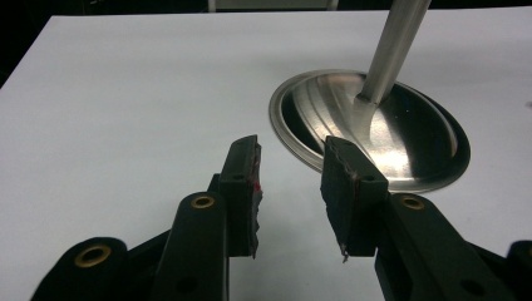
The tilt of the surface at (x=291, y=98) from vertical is 87°.
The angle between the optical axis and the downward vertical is 47°.
